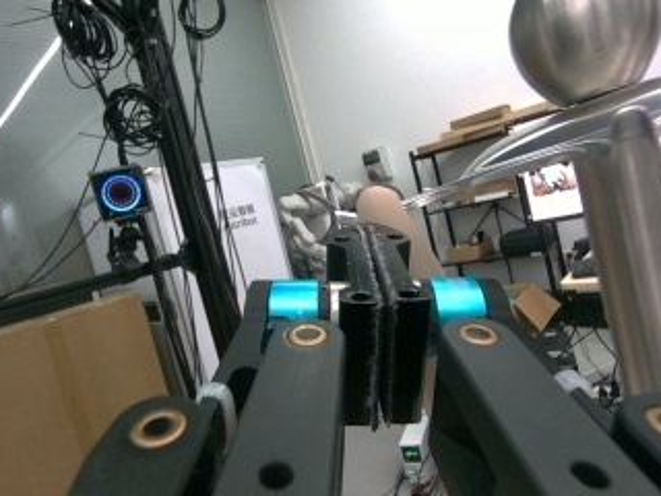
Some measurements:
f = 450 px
| depth difference (the point at column 294, row 87 farther than the point at column 279, row 230) | 1.10 metres |
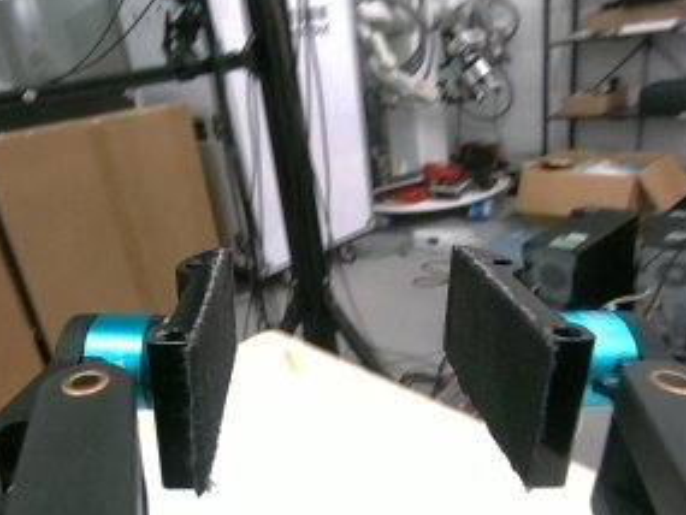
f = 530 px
| depth difference (the point at column 497, row 13 farther than the point at column 374, row 513) | 2.66 metres |
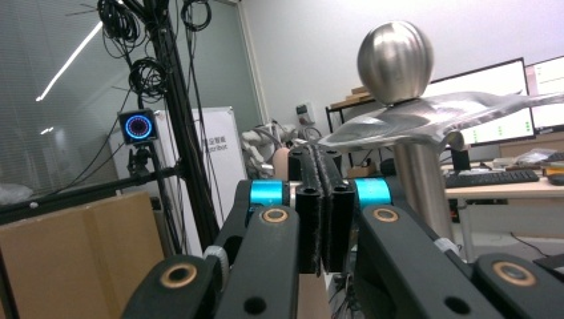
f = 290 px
| depth difference (the point at column 294, row 81 farther than the point at column 156, row 301) | 3.34 metres |
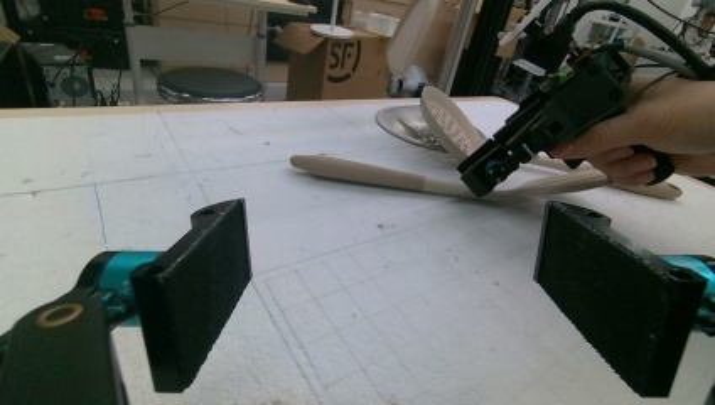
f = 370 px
| depth difference (the point at column 361, row 73 farther than the point at column 306, row 235) | 1.73 metres |
